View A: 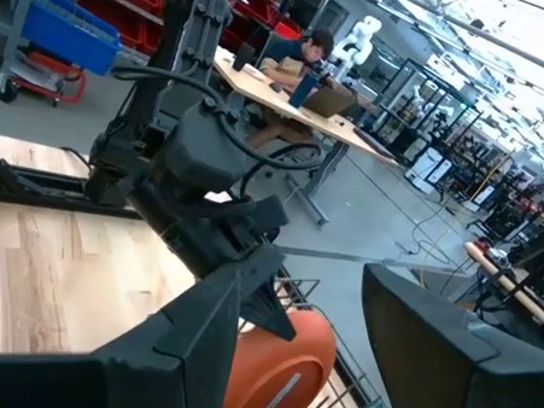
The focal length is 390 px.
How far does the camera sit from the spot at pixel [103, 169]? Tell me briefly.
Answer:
Roughly 0.64 m from the viewpoint.
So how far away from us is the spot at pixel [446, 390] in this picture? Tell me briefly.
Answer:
It's about 0.07 m away.
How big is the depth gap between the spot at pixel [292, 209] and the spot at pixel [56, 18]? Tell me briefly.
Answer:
About 1.23 m.
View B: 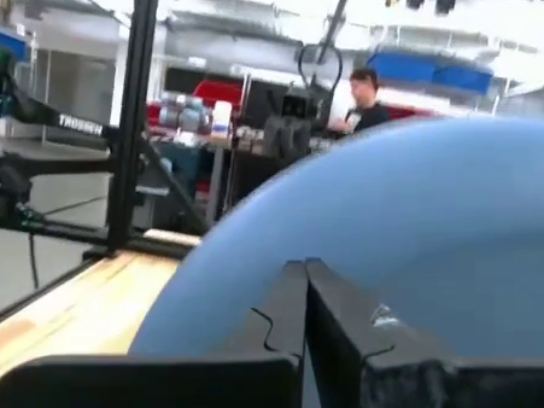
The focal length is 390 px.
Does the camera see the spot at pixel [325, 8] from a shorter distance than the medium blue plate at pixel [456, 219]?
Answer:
No.
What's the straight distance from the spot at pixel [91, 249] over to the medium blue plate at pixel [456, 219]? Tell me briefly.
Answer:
Estimated: 0.75 m.
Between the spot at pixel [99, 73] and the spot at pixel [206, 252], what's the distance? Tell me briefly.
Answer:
Around 4.77 m.
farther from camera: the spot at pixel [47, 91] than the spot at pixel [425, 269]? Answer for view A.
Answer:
No.
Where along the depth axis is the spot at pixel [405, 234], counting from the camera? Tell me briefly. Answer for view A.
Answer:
The depth is 4.47 m.
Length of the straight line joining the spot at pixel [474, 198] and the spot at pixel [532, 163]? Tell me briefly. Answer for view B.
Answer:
Approximately 0.02 m.
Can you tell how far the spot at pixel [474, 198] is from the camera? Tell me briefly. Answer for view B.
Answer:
About 0.11 m.
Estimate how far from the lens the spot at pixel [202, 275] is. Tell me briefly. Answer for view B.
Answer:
Roughly 0.11 m.
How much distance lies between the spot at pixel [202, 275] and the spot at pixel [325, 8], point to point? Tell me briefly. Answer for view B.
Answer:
Around 5.09 m.
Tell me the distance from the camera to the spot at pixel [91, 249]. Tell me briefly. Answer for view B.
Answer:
It's 0.74 m away.
